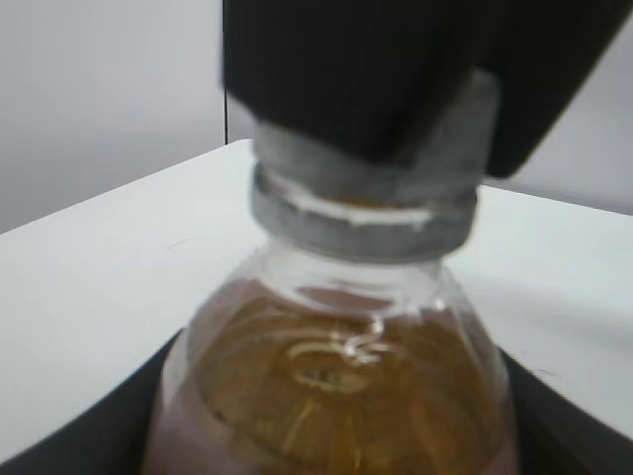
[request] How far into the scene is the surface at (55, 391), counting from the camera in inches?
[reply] 11.2 inches
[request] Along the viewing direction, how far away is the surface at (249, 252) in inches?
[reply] 17.0 inches
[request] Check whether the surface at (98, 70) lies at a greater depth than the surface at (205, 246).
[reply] yep
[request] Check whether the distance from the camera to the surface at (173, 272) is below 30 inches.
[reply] yep
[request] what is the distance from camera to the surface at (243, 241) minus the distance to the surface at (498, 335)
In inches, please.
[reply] 3.9 inches
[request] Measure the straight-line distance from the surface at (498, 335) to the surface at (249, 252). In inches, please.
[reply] 8.4 inches
